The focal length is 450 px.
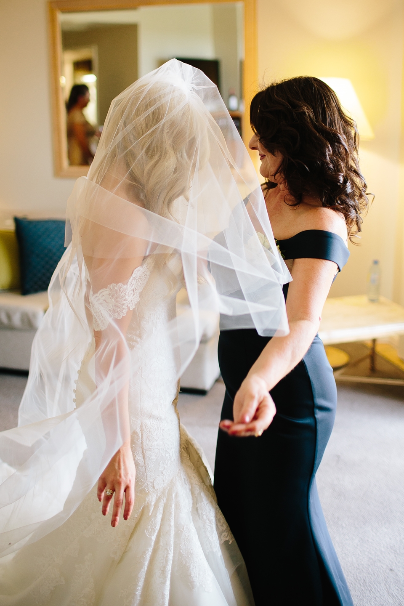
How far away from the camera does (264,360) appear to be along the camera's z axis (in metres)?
0.87

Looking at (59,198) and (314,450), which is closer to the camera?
(314,450)

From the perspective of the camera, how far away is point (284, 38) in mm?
3244

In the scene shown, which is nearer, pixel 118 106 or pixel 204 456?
pixel 118 106

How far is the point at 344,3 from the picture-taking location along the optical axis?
125 inches

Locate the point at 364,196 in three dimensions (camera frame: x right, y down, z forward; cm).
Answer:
(41, -27, 115)

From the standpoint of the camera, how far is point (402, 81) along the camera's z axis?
3.23m

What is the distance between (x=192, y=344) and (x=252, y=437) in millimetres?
366

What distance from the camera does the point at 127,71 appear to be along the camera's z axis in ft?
11.0

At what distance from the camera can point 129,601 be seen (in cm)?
99

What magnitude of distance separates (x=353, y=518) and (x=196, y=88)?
64.5 inches

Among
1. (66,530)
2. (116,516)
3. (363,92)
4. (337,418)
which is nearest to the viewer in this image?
(116,516)

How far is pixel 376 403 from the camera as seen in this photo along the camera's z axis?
2680 millimetres

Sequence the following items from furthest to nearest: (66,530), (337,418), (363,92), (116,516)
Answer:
(363,92) > (337,418) > (66,530) > (116,516)

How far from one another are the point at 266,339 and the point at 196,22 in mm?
3028

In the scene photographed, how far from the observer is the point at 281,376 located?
0.89 metres

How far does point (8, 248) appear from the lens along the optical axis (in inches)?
121

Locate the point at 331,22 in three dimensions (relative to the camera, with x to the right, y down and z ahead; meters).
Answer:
(0.92, -1.98, 3.20)

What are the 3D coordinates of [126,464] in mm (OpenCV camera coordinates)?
(-165, 351, 982)

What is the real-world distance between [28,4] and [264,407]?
152 inches

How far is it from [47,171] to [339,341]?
105 inches

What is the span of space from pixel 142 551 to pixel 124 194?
2.59 ft

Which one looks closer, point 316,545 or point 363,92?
point 316,545
